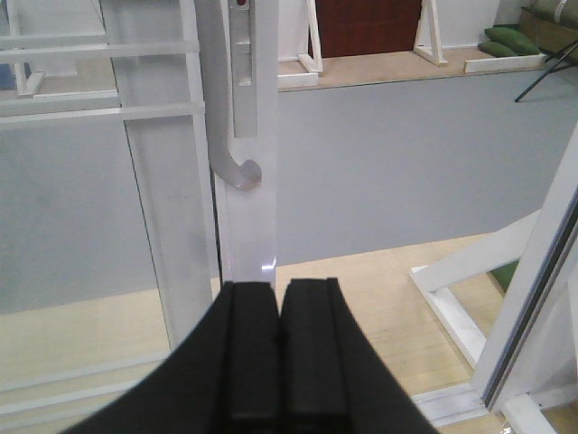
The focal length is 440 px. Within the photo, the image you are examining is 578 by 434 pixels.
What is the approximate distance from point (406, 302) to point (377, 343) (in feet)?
0.59

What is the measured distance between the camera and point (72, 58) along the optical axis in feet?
1.41

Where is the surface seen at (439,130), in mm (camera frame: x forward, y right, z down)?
(2283, 808, -344)

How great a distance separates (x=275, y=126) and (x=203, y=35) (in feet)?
0.41

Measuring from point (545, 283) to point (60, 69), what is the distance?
856mm

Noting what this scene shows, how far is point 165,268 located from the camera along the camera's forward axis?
584 millimetres

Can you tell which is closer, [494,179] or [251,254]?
[251,254]

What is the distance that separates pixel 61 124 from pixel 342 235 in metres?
1.24

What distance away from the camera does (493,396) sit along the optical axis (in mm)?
1033

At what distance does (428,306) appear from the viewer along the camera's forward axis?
1.32 meters

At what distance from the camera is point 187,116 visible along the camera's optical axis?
0.49 metres

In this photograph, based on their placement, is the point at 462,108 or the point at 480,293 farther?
the point at 462,108

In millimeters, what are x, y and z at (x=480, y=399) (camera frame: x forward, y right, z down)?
(1076, 478, 481)

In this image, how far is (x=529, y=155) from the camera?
2075mm

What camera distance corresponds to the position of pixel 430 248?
1526 millimetres

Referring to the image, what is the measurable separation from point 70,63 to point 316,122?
1.99 metres

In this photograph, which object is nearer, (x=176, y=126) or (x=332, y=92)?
(x=176, y=126)

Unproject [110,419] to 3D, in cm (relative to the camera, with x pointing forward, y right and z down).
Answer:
(6.5, -2.5, 3.2)

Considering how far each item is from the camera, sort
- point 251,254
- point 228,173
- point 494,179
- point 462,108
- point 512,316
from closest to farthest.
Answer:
point 228,173 < point 251,254 < point 512,316 < point 494,179 < point 462,108

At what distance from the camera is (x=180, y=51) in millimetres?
444

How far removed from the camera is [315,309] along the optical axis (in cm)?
9.7

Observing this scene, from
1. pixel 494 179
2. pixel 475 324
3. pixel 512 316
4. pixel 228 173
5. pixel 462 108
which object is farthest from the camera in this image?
pixel 462 108

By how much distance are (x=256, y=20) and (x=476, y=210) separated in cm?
152.4
